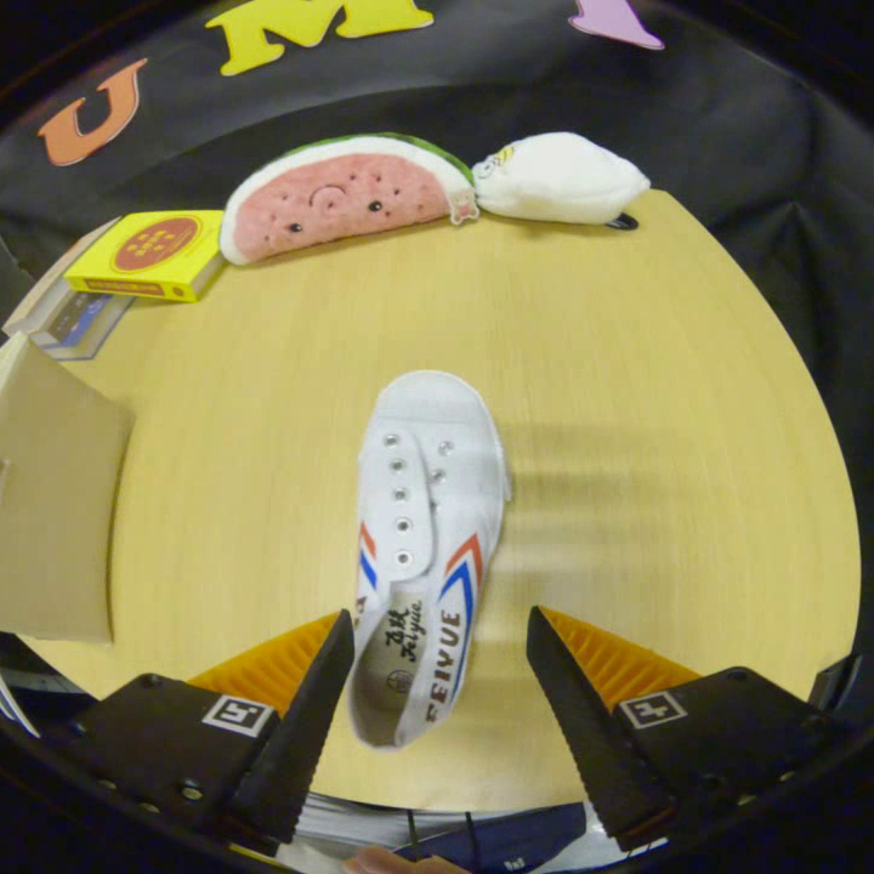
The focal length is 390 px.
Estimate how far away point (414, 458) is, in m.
0.189
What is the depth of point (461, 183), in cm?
32.5
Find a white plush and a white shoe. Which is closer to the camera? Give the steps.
White plush: at (551, 180), depth ≈ 28.7 cm
White shoe: at (432, 457), depth ≈ 19.1 cm
Compare the depths: 19.1 < 28.7
Answer: white shoe
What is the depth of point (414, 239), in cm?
37.2
